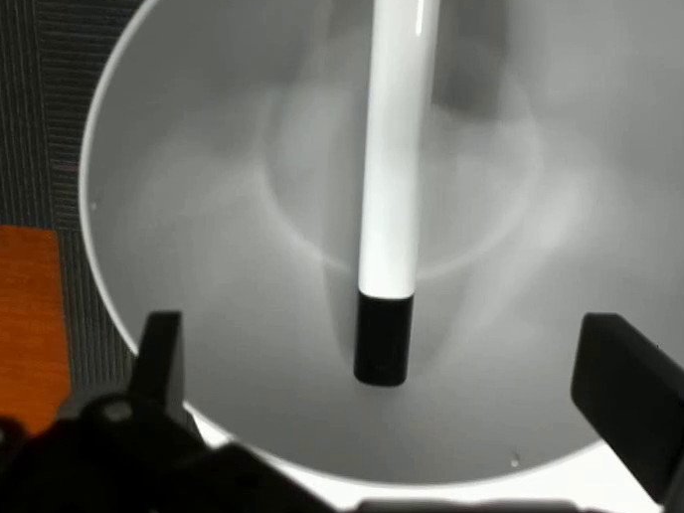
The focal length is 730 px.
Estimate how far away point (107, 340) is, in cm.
117.1
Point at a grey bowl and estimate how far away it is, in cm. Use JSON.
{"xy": [206, 217], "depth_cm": 22.9}
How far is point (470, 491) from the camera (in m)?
0.292
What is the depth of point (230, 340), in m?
0.235
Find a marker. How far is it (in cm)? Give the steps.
Location: (398, 127)
Edge pixels: (365, 150), (418, 154)
Size in pixels = sqrt((418 - 365)^2 + (154 - 150)^2) = 53 px
Actual size ≈ 1.6 cm
Distance from the camera = focal length * actual size / size in pixels = 730 * 1.6 / 53 = 22.0 cm
